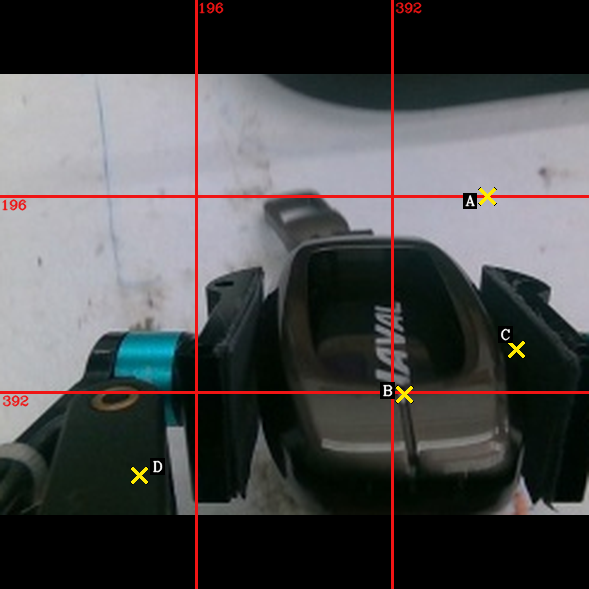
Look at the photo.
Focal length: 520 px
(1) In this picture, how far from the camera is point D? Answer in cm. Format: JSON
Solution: {"result_cm": 5.8}
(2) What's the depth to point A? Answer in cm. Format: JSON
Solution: {"result_cm": 19.9}
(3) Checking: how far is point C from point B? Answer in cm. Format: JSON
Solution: {"result_cm": 2.6}
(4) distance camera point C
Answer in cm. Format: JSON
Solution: {"result_cm": 9.1}
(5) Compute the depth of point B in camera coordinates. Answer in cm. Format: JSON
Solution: {"result_cm": 8.0}
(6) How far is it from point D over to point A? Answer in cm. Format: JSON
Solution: {"result_cm": 17.9}
